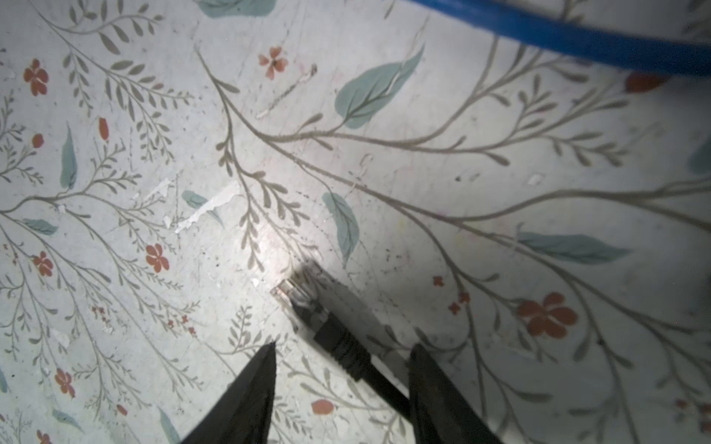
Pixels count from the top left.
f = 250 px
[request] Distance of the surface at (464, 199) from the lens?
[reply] The depth is 83 mm.
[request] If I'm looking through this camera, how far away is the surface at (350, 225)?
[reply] Depth: 94 mm.
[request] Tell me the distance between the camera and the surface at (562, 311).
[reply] I'd estimate 80 mm.
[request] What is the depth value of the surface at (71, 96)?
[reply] It's about 121 mm away.
